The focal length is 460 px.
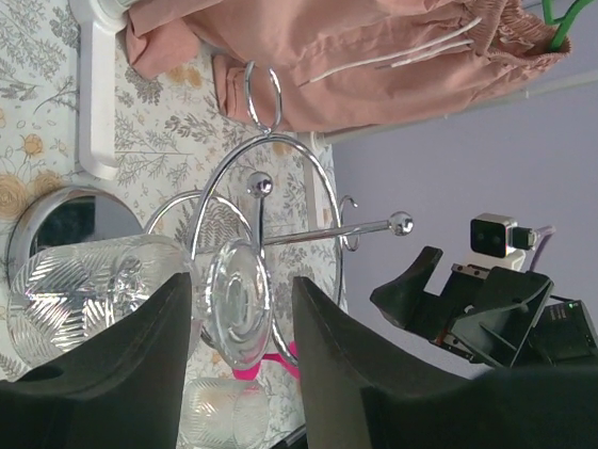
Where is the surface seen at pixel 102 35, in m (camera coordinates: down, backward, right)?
(-0.192, -0.444, -0.199)

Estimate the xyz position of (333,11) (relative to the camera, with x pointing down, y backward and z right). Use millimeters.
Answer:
(-222, -480, 34)

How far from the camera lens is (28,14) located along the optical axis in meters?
0.39

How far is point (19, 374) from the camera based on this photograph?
1.142ft

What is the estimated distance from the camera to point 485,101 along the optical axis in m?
0.72

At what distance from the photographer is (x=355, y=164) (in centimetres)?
106.1

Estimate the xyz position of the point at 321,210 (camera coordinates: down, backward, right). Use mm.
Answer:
(-26, -881, 40)

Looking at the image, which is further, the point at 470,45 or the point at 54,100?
the point at 470,45

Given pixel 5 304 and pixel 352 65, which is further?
pixel 352 65

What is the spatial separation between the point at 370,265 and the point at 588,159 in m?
0.45

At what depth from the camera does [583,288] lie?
2.837 feet

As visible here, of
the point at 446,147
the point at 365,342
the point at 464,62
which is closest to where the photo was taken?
the point at 365,342

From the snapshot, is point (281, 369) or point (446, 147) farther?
point (446, 147)

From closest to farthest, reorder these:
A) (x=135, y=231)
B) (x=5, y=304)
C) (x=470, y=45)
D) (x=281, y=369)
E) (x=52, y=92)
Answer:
(x=5, y=304), (x=52, y=92), (x=135, y=231), (x=470, y=45), (x=281, y=369)

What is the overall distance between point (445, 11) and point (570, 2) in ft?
0.49

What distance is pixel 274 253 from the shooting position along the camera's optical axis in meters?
0.74

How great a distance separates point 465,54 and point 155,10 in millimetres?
374

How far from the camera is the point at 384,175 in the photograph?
103.1 cm

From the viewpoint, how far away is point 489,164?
93.9cm

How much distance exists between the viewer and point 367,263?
104.0cm

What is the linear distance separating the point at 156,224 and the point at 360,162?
64.2cm

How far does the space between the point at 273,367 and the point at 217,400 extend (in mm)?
270

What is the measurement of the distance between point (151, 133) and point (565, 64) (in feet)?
2.46
